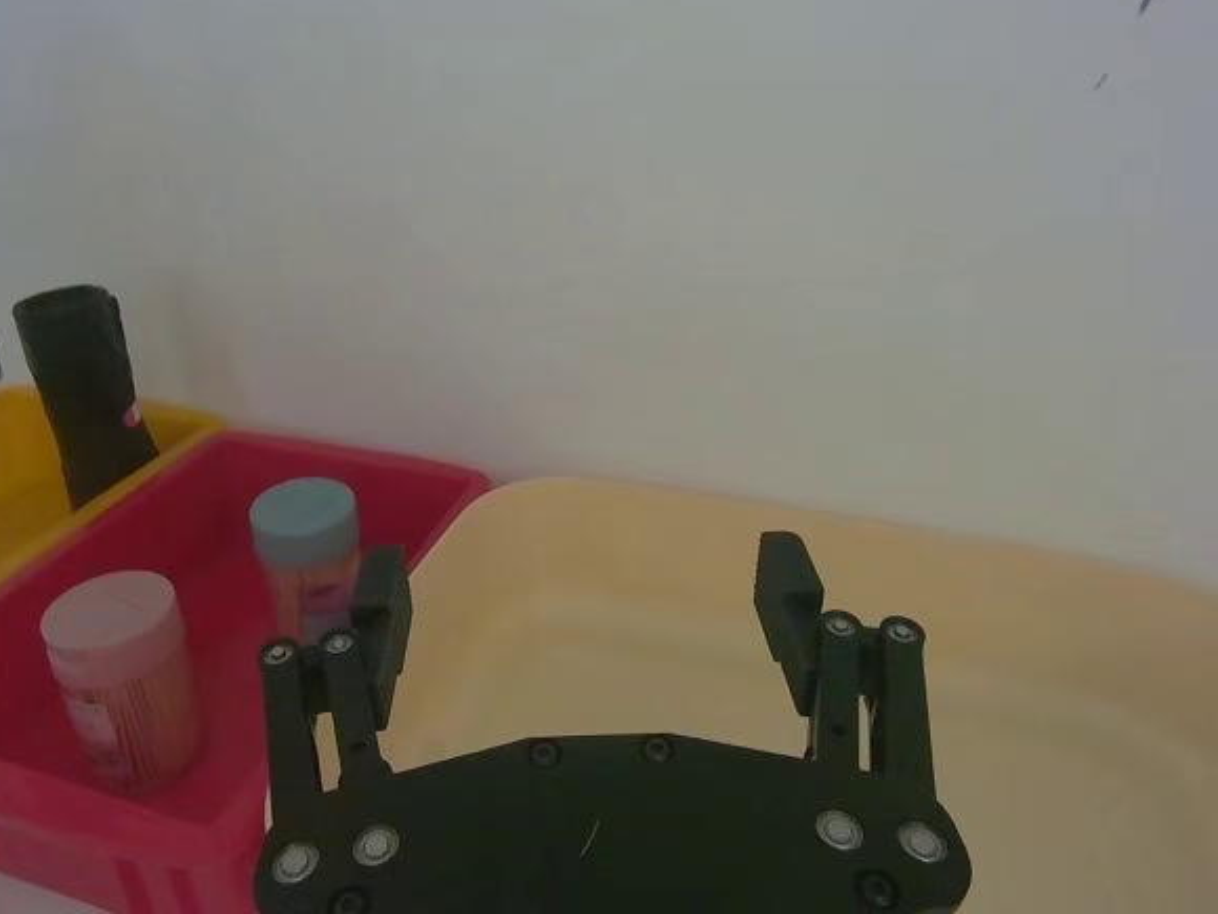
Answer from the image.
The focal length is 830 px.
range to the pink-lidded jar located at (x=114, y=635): 0.316 m
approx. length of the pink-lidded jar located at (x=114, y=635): 0.091 m
